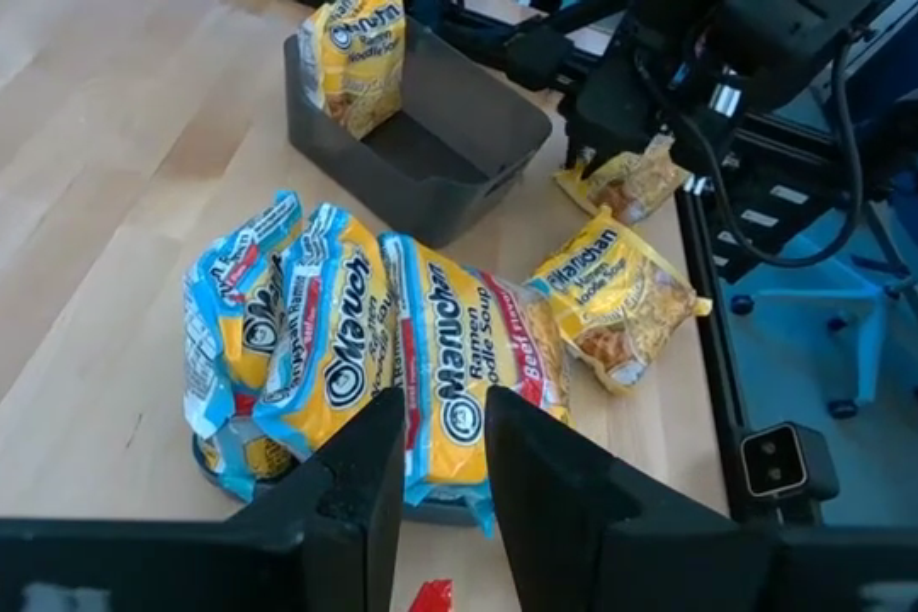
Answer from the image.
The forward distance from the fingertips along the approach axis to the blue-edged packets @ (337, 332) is 11.2 centimeters.
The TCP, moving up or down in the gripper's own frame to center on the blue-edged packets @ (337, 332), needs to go 2.9 centimeters down.
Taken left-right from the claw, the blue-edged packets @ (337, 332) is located 3.2 centimeters to the left.
